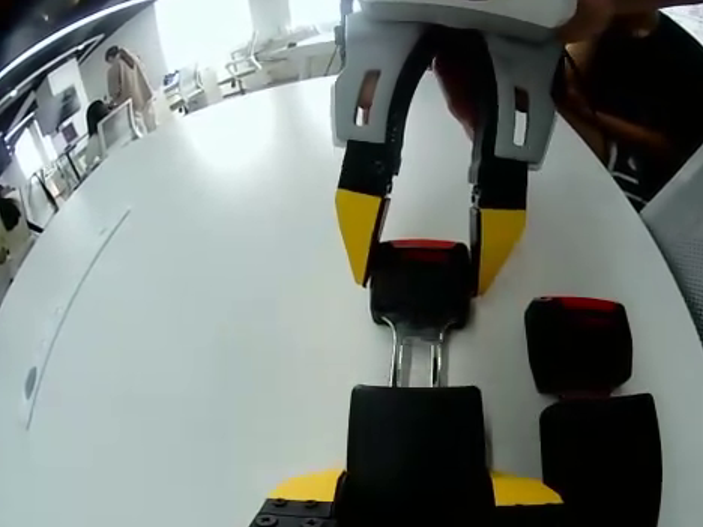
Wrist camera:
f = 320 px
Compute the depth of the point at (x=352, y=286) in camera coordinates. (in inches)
7.1 in
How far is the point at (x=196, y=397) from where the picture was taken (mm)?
147 mm
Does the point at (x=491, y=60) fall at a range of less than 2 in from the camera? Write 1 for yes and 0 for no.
0
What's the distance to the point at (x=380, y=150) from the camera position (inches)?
5.2 in
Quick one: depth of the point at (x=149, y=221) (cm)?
28.7 cm
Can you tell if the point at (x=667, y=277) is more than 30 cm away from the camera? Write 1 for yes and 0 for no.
0
